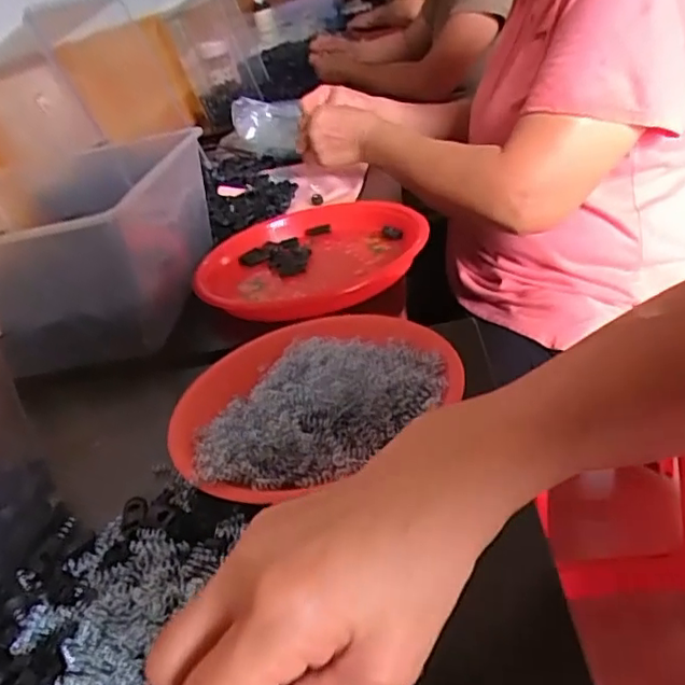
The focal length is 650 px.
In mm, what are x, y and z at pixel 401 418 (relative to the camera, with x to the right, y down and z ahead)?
(37, 48, 406)

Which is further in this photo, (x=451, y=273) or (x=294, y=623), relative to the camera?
(x=451, y=273)

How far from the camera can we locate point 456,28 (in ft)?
4.416

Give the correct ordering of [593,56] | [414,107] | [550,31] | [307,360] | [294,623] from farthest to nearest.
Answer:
1. [414,107]
2. [550,31]
3. [593,56]
4. [307,360]
5. [294,623]

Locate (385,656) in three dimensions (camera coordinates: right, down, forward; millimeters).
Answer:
(14, 100, 207)

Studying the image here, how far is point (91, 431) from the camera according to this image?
1.793 ft

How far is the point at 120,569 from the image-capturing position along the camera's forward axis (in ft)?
1.198

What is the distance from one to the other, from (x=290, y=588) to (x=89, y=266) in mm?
430

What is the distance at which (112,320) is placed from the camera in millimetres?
590

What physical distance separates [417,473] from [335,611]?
56 mm

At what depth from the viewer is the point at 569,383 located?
0.271m

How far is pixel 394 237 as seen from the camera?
0.702 m

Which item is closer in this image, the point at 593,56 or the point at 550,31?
the point at 593,56

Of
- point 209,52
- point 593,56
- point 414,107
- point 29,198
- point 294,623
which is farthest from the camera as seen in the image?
point 209,52

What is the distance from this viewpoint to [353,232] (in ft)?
2.498

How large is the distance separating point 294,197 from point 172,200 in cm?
18.4

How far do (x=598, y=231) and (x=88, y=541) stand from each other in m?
0.639

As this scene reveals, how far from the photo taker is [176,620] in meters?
0.222

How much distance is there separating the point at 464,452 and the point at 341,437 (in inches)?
6.54

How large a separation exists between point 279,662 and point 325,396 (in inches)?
8.26

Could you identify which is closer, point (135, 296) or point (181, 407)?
point (181, 407)

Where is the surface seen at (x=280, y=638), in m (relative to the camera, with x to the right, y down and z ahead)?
(-0.019, 0.089, 0.194)

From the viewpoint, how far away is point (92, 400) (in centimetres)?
57.1
